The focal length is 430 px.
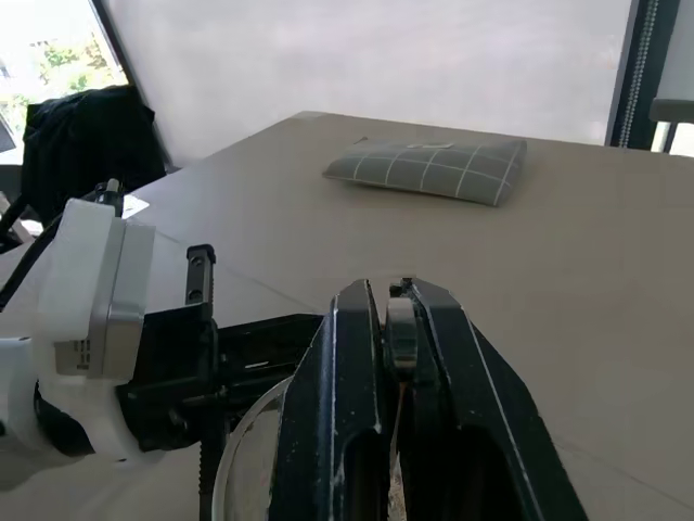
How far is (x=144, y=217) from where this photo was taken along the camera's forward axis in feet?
1.873

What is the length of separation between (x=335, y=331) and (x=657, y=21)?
69.4 cm

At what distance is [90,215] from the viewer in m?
0.128

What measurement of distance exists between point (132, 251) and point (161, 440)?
7.4cm

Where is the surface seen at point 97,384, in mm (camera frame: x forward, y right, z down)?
(134, -77, 39)

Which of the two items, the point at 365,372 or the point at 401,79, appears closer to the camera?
the point at 365,372

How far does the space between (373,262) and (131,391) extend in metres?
0.273

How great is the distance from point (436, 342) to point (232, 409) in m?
0.117

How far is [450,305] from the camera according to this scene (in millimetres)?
78

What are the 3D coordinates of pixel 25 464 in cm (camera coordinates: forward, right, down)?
(16.8, -12.5, 8.1)

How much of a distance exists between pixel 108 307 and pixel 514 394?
0.108 m

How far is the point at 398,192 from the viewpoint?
1.633 feet

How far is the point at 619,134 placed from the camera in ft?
2.024

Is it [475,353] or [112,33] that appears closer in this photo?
[475,353]

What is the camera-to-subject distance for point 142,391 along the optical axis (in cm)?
14.5

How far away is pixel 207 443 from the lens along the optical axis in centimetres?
15.7

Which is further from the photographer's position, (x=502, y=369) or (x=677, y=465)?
(x=677, y=465)

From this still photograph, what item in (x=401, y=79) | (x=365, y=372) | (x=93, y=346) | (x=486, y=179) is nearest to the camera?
(x=365, y=372)

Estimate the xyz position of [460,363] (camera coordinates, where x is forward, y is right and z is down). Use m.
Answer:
(0.065, 0.018, 0.016)

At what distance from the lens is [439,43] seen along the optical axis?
746 mm

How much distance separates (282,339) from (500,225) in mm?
307

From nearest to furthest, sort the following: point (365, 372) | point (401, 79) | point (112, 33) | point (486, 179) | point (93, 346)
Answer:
point (365, 372)
point (93, 346)
point (486, 179)
point (401, 79)
point (112, 33)

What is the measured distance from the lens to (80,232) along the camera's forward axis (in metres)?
0.125
